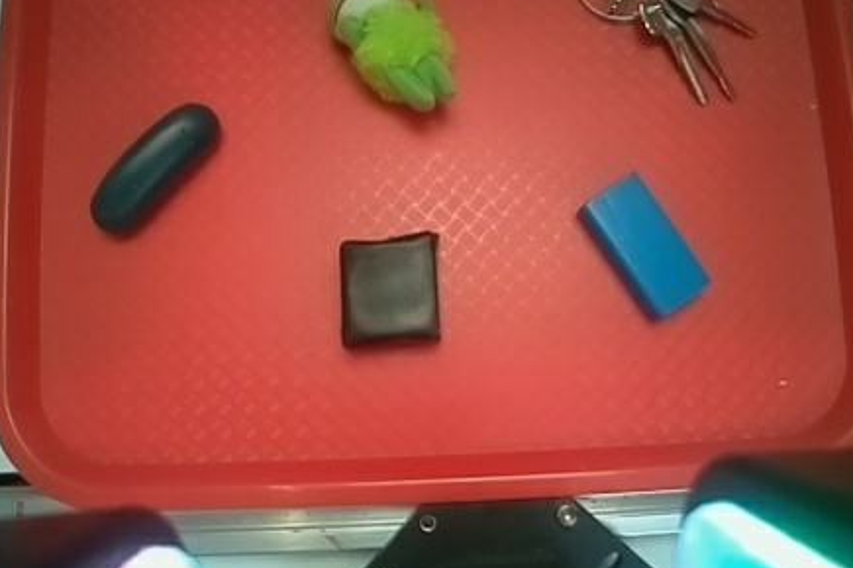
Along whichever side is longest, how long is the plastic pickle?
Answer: close to 0.070 m
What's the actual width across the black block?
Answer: Probably around 0.041 m.
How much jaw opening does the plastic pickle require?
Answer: My estimate is 0.025 m.
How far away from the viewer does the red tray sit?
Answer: Around 0.285 m.
